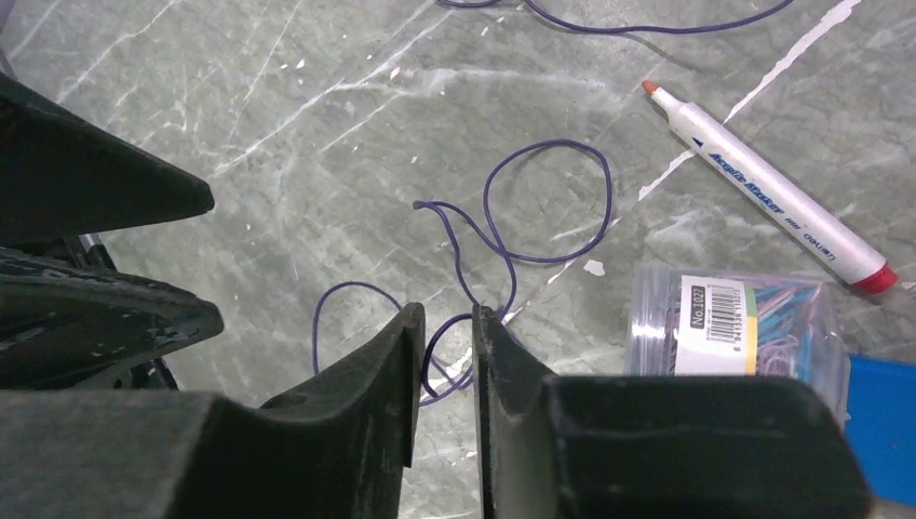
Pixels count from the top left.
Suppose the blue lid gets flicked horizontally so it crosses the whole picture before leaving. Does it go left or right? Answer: left
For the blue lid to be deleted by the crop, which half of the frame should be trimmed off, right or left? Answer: right
